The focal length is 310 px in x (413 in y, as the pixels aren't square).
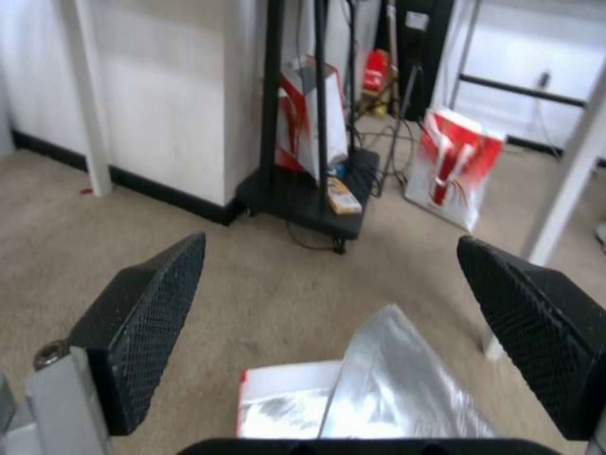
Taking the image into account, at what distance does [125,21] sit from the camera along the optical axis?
854mm

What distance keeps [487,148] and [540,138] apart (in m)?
1.769

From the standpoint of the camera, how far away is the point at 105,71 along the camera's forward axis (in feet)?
3.059

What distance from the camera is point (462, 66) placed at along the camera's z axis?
2169mm

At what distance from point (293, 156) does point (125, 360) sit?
42.75 inches

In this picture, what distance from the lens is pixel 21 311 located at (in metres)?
0.644

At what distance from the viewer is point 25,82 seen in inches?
40.94

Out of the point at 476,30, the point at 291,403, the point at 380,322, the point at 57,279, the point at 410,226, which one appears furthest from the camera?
the point at 476,30

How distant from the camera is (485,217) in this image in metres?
1.334

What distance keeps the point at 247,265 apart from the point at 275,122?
348mm

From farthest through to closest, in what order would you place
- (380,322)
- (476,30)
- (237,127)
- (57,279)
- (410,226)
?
(476,30), (410,226), (237,127), (57,279), (380,322)

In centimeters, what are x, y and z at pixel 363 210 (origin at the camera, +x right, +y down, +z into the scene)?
(20.6, -5.3, 103.4)

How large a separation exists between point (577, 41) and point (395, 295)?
7.784 feet

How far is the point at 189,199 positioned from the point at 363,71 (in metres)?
1.696

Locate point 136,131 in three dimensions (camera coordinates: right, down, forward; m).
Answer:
(-0.530, -0.239, 0.974)

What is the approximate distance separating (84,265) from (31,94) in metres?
0.631

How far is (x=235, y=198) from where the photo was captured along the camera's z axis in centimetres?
100.8

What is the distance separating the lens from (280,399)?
0.267 metres

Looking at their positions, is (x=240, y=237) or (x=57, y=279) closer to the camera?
(x=57, y=279)

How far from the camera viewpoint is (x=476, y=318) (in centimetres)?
83.6

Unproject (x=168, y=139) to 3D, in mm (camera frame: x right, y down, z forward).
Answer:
(-413, -211, 947)

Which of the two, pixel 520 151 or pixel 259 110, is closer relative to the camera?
pixel 259 110

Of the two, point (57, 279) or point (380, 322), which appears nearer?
point (380, 322)
